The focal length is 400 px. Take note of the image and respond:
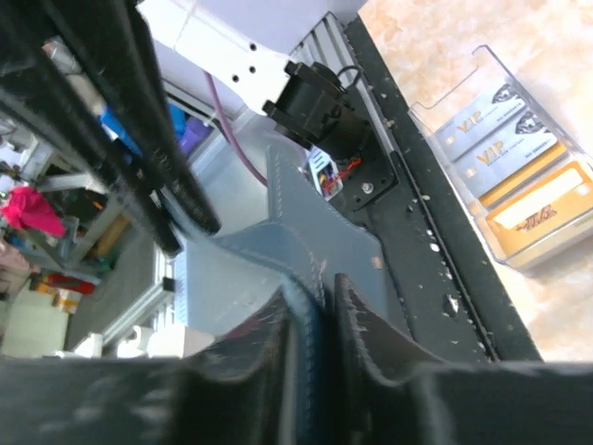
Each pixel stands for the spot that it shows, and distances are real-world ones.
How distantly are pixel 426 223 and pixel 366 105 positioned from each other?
0.708 ft

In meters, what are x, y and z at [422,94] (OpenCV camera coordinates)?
(0.156, -0.159, 0.486)

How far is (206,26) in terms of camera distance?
15.50 inches

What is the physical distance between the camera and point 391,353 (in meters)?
0.076

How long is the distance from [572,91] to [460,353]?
26.3 cm

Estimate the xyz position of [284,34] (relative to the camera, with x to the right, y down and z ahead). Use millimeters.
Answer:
(-20, -343, 736)

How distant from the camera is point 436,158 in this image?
411 mm

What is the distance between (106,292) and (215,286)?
3.242m

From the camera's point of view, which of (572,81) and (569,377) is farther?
(572,81)

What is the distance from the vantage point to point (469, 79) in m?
0.439

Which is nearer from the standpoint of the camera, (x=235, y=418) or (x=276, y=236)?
(x=235, y=418)

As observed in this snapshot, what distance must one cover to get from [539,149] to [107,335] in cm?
88.8

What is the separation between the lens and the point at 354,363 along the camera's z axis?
71 millimetres

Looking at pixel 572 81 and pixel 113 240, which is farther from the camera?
pixel 113 240

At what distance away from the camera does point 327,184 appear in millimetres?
554

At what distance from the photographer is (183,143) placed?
3.062 feet

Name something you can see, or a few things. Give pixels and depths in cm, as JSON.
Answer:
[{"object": "yellow-orange card", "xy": [548, 204], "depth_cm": 30.7}, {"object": "card holder", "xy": [309, 232], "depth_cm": 13.7}]

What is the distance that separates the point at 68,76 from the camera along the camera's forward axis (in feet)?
0.281
